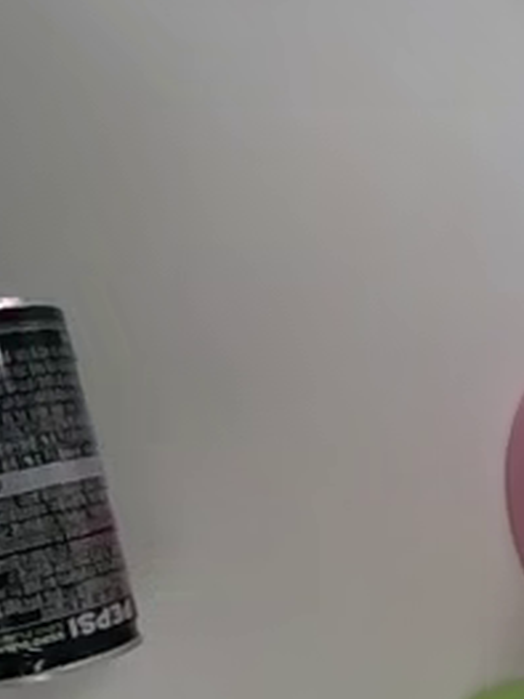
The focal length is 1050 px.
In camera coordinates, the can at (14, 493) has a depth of 28.3 cm.
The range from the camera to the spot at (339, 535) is 40.7 cm.
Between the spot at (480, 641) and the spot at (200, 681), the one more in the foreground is the spot at (200, 681).
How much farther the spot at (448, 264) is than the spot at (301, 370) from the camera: 6.7 cm.
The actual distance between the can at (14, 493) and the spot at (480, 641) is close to 24.0 cm.
